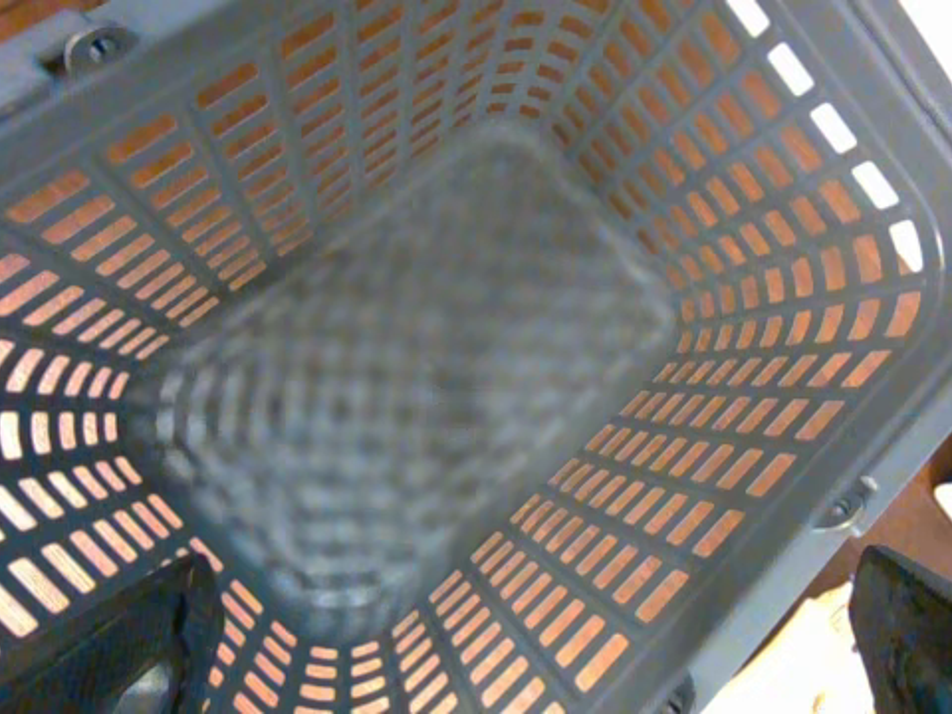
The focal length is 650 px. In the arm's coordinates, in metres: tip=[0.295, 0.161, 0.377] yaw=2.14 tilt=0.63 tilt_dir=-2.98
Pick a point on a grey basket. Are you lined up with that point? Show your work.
Grey basket: at (480, 310)
Going straight down, the gripper lands at: (390, 464)
Gap right in the picture: about 0.059 m
Gap up in the picture: about 0.112 m
Picture right, in the arm's axes = (cos(yaw), sin(yaw)) = (cos(2.14), sin(2.14)) = (-0.539, 0.842)
Picture up, in the arm's axes = (-sin(yaw), cos(yaw)) = (-0.842, -0.539)
Move = gap right * picture right + gap up * picture up = 0.059 * (-0.539, 0.842) + 0.112 * (-0.842, -0.539) = (-0.126, -0.011) m
New position = tip + move = (0.295, 0.161) + (-0.126, -0.011) = (0.169, 0.150) m
Distance to move = sqrt((-0.126)^2 + (-0.011)^2) = 0.126 m
Lined up (within 0.02 m)? 0.126 >= 0.02, so no
